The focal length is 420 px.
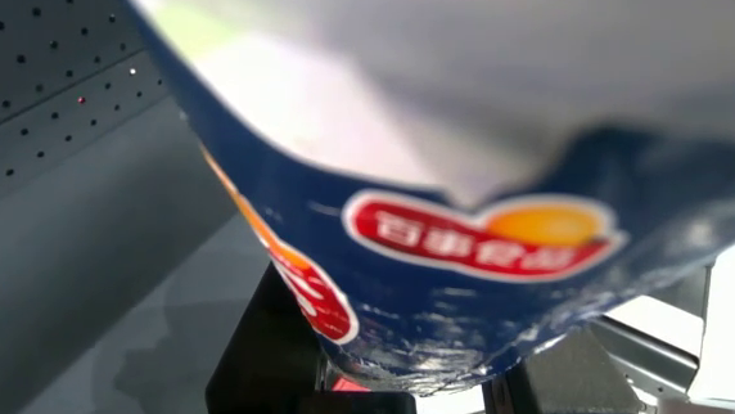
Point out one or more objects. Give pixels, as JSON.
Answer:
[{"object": "can", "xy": [467, 171]}]

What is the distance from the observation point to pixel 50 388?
0.792 feet

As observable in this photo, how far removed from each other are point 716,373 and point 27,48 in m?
0.651

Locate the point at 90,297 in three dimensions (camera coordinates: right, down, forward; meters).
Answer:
(-0.189, 0.062, 0.279)

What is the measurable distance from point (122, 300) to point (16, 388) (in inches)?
2.85

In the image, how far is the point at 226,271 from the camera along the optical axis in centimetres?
30.8

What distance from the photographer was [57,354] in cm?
25.4

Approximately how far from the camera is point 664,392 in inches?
16.36

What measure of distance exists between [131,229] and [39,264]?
6.2 centimetres

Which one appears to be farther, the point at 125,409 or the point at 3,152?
the point at 3,152

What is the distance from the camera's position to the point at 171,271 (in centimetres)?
30.2

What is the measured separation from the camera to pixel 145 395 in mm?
246

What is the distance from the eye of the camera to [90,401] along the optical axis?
0.240 m

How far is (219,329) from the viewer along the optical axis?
27.9 centimetres

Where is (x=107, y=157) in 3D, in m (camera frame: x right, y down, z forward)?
(-0.225, -0.043, 0.357)

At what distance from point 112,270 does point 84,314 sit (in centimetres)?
3.5

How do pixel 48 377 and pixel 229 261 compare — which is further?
pixel 229 261

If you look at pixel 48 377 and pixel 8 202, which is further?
pixel 8 202
